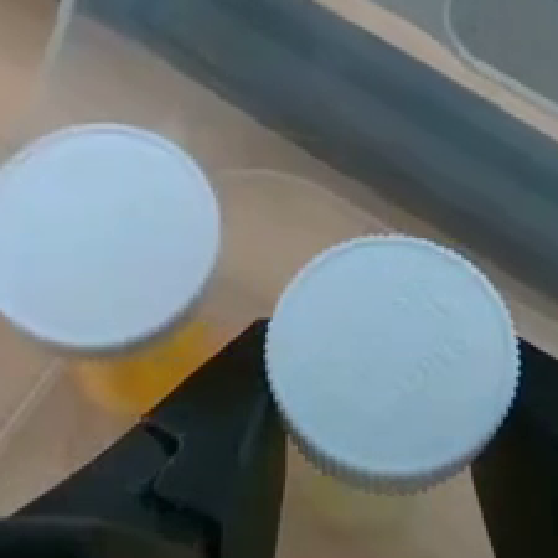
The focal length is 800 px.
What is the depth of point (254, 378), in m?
0.08
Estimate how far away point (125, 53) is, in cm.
16.9
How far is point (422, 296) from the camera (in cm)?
8.5
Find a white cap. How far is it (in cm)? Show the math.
Pixel: (95, 229)
Opposite edges: (42, 341), (147, 133)
Apparent size = sqrt((147 - 42)^2 + (341 - 133)^2) = 233 px
Actual size: about 2.4 cm
Depth = focal length * actual size / apparent size = 800 * 2.4 / 233 = 8.2 cm
